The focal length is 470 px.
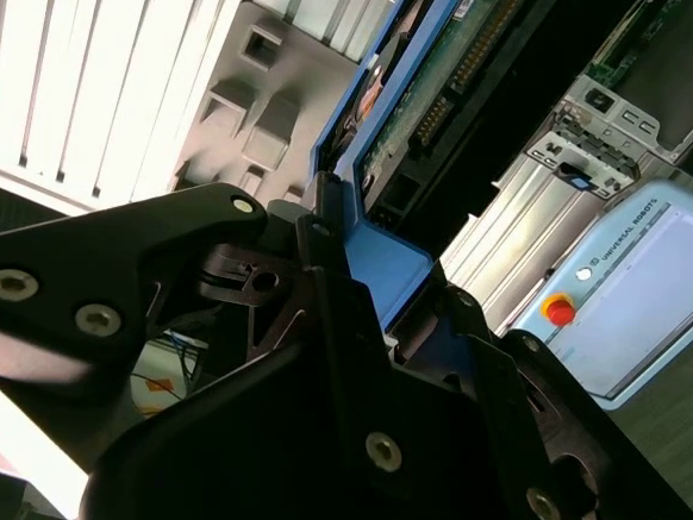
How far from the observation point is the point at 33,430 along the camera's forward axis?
0.211 feet

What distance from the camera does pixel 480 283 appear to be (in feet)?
1.924

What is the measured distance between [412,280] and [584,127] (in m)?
0.294

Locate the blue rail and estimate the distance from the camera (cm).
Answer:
(389,265), 13.7 cm

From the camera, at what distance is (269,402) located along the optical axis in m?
0.074

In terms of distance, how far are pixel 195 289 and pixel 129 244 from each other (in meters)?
0.027

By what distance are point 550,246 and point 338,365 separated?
1.774 feet

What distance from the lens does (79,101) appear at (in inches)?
18.40

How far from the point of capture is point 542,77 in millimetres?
115

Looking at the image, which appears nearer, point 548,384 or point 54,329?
point 54,329

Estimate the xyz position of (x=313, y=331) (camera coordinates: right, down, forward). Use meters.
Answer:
(-0.006, 0.013, 0.088)

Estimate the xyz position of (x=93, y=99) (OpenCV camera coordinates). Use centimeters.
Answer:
(-25.6, -16.3, 46.6)

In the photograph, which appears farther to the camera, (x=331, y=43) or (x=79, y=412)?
(x=331, y=43)

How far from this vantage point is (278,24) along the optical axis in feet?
1.391

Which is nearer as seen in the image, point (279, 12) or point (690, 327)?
point (279, 12)

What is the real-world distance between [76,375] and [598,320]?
0.611m

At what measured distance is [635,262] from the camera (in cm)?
52.7

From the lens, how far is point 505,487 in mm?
73
